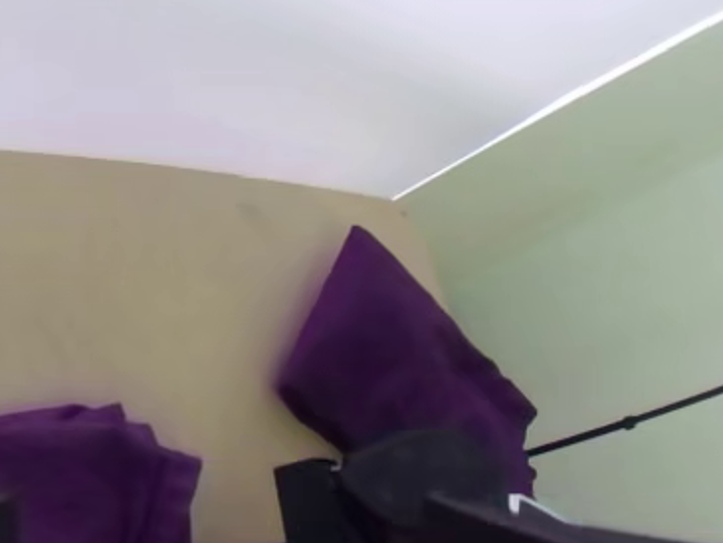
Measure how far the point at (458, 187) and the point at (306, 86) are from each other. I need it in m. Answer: 0.600 metres
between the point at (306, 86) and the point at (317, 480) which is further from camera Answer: The point at (306, 86)
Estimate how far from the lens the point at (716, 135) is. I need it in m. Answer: 1.568 metres
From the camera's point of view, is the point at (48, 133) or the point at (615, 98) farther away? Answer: The point at (615, 98)
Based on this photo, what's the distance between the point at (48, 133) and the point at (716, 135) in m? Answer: 1.562 metres
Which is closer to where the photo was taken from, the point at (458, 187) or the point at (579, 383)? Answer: The point at (458, 187)
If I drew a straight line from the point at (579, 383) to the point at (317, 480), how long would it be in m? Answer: 1.803 metres
